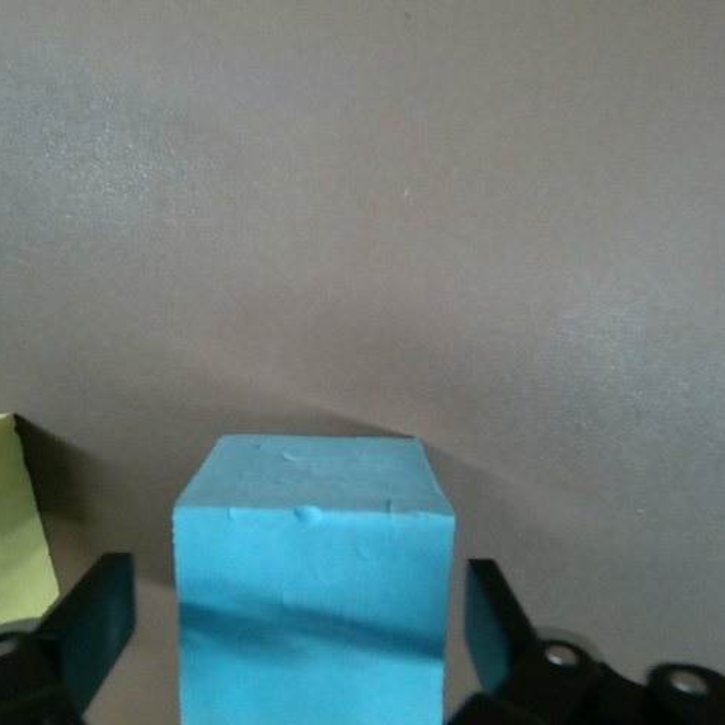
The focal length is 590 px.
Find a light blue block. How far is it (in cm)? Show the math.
Pixel: (313, 542)
Opposite edges: (177, 580), (449, 580)
Size in the image = 449 - 177 = 272 px
Real size ≈ 6.0 cm
Distance from the camera = focal length · real size / size in the image = 590 · 6.0 / 272 = 13.0 cm
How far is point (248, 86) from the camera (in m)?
0.167
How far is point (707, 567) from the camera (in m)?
0.191
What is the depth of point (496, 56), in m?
0.165
